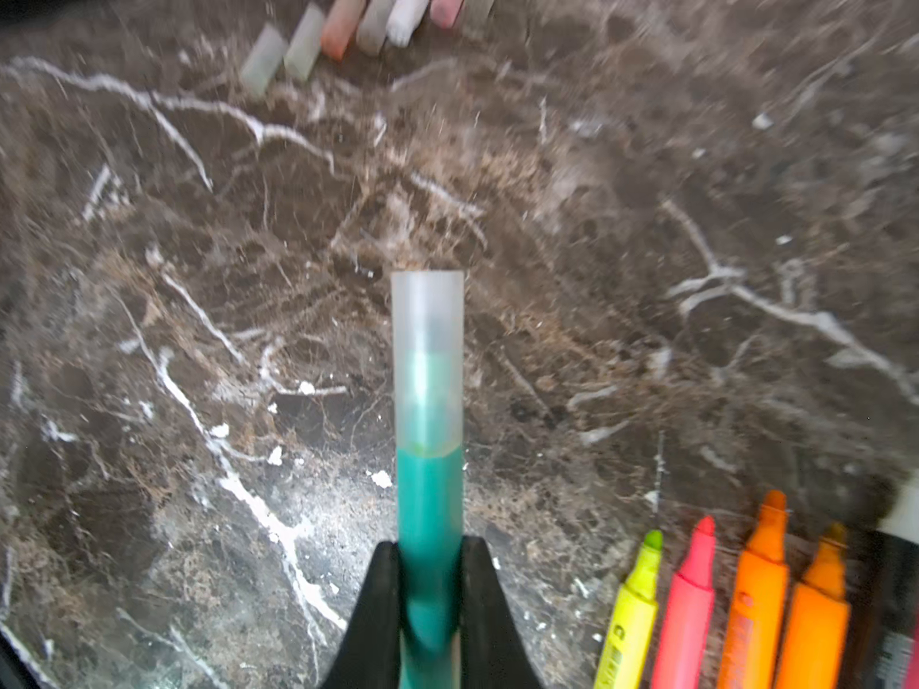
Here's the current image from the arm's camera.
real length of the translucent pen cap @ (427, 293): 3.5 centimetres
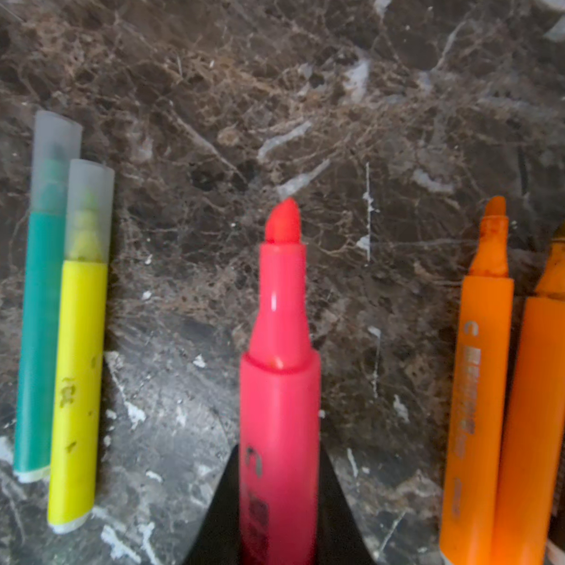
real length of the yellow pen: 13.1 centimetres
